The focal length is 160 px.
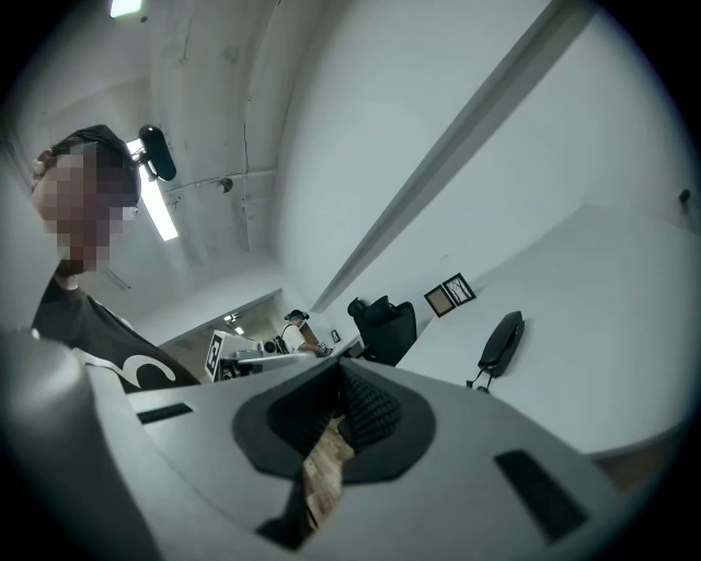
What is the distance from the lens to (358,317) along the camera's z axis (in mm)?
1721

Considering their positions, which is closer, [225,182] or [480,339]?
[480,339]

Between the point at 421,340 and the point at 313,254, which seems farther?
the point at 313,254

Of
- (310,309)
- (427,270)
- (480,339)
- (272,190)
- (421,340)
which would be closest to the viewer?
(480,339)

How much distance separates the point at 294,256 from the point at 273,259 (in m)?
0.94

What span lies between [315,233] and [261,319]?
3.51m

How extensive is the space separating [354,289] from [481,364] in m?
1.57

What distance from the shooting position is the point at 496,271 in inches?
28.46

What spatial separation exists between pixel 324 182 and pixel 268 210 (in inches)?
59.35

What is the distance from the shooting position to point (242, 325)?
3909mm

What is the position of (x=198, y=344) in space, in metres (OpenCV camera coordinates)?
(-3.716, 1.619, 3.145)

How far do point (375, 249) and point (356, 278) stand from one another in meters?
0.44

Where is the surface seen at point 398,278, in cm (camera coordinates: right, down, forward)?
(41.9, -0.7, 134.7)

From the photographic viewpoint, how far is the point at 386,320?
1111mm

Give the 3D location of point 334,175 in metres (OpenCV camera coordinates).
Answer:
(-0.107, -0.836, 1.203)

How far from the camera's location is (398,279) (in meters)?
1.35

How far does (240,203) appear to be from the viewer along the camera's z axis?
6.707 feet

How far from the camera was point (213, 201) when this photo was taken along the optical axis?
1719mm

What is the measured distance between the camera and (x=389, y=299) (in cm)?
150.6

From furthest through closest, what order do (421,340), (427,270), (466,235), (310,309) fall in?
(310,309) > (427,270) > (466,235) > (421,340)

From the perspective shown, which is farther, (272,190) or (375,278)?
(272,190)

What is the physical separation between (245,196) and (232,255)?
1330mm

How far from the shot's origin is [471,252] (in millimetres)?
854
